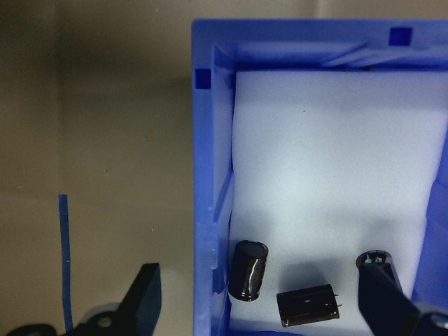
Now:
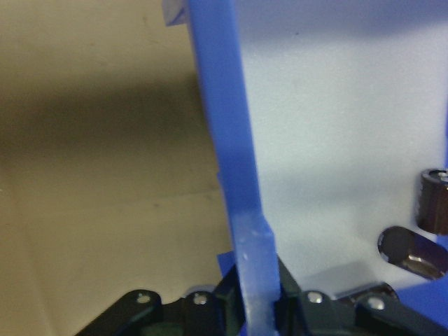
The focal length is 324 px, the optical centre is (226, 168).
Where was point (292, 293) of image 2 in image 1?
on the gripper
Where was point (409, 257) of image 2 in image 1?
out of view
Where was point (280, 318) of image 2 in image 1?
on the gripper
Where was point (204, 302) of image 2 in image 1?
on the gripper
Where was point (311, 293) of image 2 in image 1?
on the gripper
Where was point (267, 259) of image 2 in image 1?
moved
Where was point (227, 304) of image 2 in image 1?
on the gripper
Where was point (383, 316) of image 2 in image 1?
on the gripper
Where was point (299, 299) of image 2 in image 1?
on the gripper
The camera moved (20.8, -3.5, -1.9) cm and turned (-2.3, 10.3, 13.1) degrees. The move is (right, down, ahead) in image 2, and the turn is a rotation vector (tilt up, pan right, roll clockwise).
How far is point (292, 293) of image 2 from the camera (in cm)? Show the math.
Same point in image 1: it moves with the camera, so can't triangulate
Estimated depth ≈ 11.6 cm
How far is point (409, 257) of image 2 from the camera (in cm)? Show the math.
Same point in image 1: out of view, so can't triangulate
Estimated depth ≈ 21.7 cm
